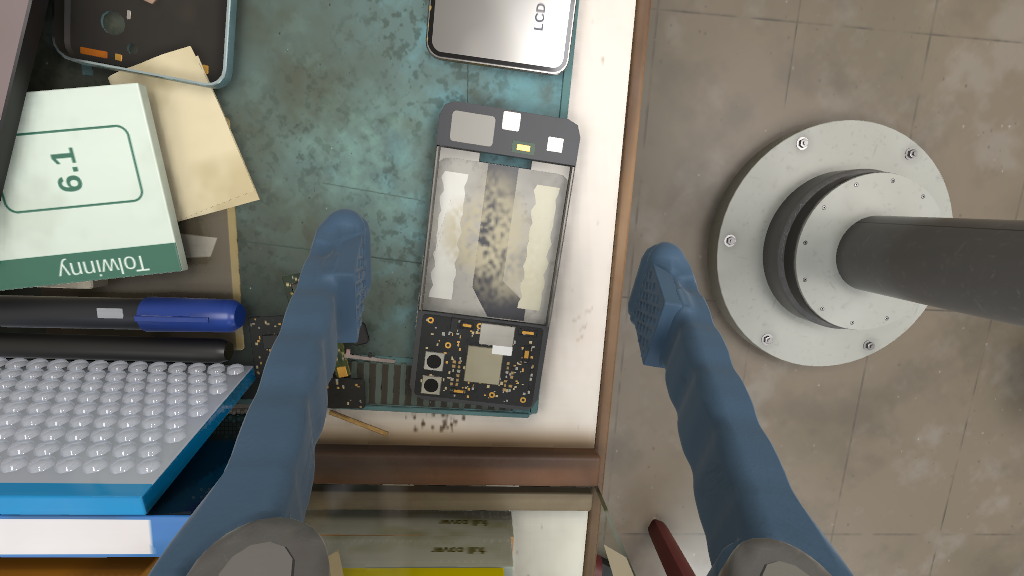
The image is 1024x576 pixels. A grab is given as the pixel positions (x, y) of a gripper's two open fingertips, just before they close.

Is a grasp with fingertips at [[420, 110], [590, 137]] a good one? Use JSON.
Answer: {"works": false, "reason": "off_balance"}

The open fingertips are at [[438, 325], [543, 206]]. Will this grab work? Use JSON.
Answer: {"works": false, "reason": "too_narrow"}

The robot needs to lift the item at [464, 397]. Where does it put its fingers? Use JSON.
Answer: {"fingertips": [[407, 261], [569, 279]]}

